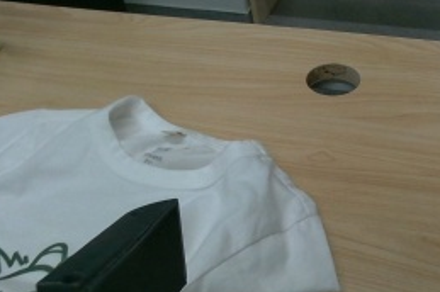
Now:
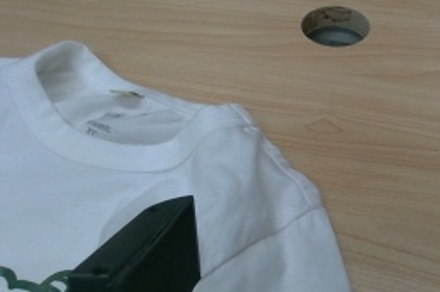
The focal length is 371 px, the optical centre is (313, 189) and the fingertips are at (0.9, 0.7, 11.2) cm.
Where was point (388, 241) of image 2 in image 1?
[366, 240]
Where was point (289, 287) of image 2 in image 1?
[291, 268]
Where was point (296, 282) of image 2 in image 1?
[296, 265]
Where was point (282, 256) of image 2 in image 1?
[286, 247]
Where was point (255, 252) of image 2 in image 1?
[267, 242]
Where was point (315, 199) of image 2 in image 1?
[312, 209]
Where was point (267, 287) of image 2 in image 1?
[275, 267]
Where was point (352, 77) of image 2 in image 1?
[344, 118]
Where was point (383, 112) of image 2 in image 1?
[367, 146]
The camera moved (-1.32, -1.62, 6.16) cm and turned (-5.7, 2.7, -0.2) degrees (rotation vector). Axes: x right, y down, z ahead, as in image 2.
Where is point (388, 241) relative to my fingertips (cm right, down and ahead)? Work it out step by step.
In image 1: (366, 240)
Lens distortion: small
Corrected for the turn = (366, 240) rotated by (5.7, -2.7, 0.2) degrees = (348, 203)
Shift in x = 348 − 388 = -40 px
Pixels from centre = 348 − 313 = 35 px
Depth = (focal length × move right − pixels from centre × move ahead) ÷ shift = (371 × (-1.32) − 35 × 6.16) ÷ (-40) = (-489.72 − 215.6) ÷ (-40) = -705.32 ÷ (-40) = 17.6 cm
Right of the camera = (x − centre x) × depth ÷ focal length = (388 − 313) × 17.6 ÷ 371 = 3.6 cm
Down from the camera = (y − centre y) × depth ÷ focal length = (241 − 189) × 17.6 ÷ 371 = 2.5 cm
From the fingertips = (right, down, depth) − fingertips = (3.6, 2.5, 17.6) − (0.9, 0.7, 11.2) = (2.7, 1.8, 6.4) cm
Would closing now pinch that exact spot? no
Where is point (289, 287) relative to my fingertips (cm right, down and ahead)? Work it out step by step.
In image 1: (291, 268)
Lens distortion: small
Corrected for the turn = (291, 268) rotated by (5.7, -2.7, 0.2) degrees = (274, 230)
Shift in y = 230 − 287 = -57 px
Pixels from centre = 230 − 189 = 41 px
Depth = (focal length × move down − pixels from centre × move ahead) ÷ shift = (371 × (-1.62) − 41 × 6.16) ÷ (-57) = (-601.02 − 252.56) ÷ (-57) = -853.58 ÷ (-57) = 15.0 cm
Right of the camera = (x − centre x) × depth ÷ focal length = (289 − 313) × 15.0 ÷ 371 = -1.0 cm
Down from the camera = (y − centre y) × depth ÷ focal length = (287 − 189) × 15.0 ÷ 371 = 4.0 cm
From the fingertips = (right, down, depth) − fingertips = (-1.0, 4.0, 15.0) − (0.9, 0.7, 11.2) = (-1.9, 3.3, 3.8) cm
Would closing now pinch that exact spot? no
